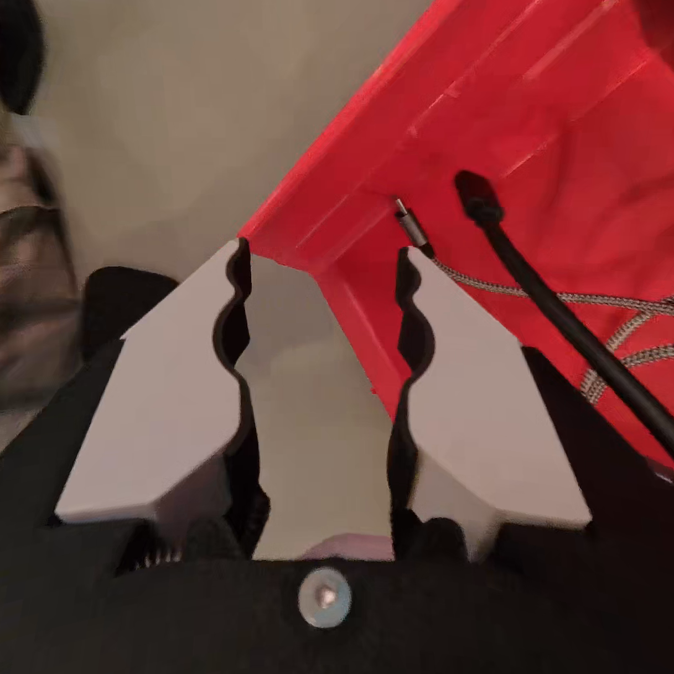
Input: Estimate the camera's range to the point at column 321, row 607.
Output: Approx. 2.2 in.
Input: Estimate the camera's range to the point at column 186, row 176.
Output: Approx. 13.4 in.
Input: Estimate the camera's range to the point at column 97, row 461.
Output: Approx. 2.7 in.
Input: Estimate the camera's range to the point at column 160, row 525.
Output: Approx. 2.6 in.
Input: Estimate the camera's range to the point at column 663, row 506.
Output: Approx. 2.7 in.
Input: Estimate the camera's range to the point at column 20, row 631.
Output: Approx. 2.1 in.
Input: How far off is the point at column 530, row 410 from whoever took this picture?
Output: Approx. 3.2 in.
